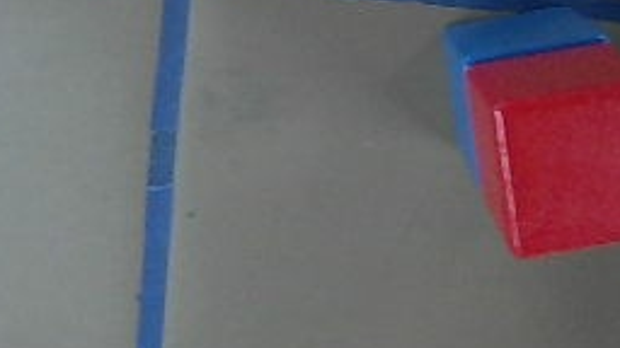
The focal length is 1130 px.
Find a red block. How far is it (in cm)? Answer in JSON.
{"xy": [570, 119], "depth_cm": 32.5}
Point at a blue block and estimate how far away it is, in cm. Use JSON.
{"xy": [543, 30], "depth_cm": 38.4}
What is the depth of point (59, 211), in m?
0.42
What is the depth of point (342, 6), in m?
0.41
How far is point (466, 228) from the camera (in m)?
0.43
